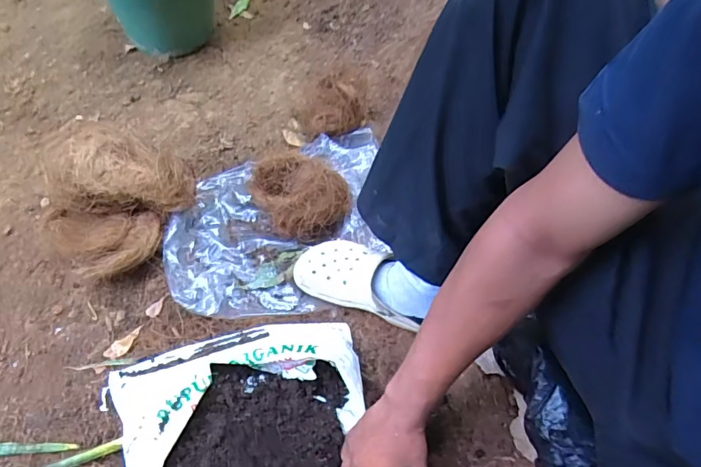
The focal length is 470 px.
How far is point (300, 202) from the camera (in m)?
0.706
